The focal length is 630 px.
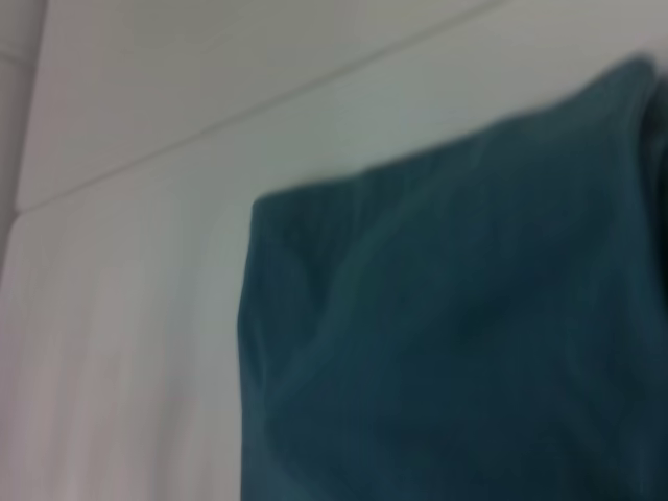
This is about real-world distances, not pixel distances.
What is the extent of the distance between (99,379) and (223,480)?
194mm

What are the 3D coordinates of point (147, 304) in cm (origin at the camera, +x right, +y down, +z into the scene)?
(-15.8, 4.2, 52.2)

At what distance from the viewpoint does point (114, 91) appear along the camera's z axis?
2.173ft

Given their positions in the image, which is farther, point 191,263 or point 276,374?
point 191,263

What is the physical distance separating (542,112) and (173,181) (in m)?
0.331

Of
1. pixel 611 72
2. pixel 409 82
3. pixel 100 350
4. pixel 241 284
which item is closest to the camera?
pixel 611 72

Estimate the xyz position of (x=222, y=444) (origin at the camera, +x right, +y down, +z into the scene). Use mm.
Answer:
(-77, 126, 418)

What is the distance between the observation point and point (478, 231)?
0.316 meters

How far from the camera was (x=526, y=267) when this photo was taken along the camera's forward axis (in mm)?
294

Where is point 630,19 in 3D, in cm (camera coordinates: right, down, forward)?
(13.4, -10.8, 29.5)

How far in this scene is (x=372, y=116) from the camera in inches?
15.54

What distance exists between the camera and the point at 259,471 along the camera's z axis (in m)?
0.386

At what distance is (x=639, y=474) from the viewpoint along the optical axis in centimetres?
24.6

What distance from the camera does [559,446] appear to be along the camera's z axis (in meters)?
0.268

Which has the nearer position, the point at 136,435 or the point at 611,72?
the point at 611,72

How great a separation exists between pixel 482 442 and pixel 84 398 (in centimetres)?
39.5

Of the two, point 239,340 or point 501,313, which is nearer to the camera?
point 501,313

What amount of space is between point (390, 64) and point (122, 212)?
1.026 ft

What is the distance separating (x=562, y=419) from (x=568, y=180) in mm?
106

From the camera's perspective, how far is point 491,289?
303 millimetres

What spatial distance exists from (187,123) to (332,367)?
286 millimetres

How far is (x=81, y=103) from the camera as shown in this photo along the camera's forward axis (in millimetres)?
712

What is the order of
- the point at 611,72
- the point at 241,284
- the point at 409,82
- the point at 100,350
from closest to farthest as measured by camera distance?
the point at 611,72
the point at 409,82
the point at 241,284
the point at 100,350
